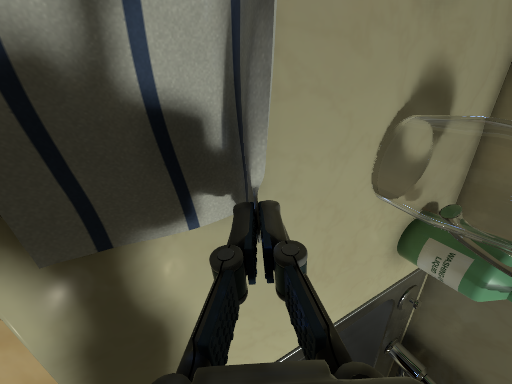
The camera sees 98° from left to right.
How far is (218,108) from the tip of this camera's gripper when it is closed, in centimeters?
8.8

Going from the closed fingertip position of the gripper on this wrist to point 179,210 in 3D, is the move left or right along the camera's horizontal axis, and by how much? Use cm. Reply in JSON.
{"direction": "left", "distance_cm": 6.0}

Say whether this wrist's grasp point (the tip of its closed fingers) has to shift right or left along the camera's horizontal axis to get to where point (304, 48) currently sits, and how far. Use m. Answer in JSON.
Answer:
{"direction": "right", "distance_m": 0.036}

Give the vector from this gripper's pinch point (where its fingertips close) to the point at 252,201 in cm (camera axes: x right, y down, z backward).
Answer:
(-0.4, -1.7, -1.2)

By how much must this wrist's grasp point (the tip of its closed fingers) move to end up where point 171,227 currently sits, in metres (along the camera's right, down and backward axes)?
(-0.066, 0.004, -0.038)

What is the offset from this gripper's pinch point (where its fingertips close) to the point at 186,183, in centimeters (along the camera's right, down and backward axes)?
(-5.3, -2.9, -3.1)

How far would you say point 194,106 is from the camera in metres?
0.15

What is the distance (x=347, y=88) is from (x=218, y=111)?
4.93 inches

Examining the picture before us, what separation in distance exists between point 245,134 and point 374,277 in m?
0.38

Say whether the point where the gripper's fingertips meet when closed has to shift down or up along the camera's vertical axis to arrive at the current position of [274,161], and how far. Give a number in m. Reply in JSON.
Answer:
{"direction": "up", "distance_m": 0.050}

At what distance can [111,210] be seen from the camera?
148mm

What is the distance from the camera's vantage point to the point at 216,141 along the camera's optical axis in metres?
0.16

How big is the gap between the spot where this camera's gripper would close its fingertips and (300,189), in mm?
103

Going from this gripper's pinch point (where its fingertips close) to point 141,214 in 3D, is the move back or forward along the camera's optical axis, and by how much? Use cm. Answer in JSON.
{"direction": "forward", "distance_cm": 2.3}

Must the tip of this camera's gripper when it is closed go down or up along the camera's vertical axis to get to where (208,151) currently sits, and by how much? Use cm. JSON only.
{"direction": "up", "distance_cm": 5.3}

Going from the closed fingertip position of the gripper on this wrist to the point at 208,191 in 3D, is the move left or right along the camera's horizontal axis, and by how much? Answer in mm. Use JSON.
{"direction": "left", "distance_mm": 39}

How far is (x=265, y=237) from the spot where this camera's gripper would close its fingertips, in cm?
2.6

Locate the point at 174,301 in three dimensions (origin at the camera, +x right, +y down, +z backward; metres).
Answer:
(-0.074, 0.099, -0.202)

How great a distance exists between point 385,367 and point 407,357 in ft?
0.50

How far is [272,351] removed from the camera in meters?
0.32
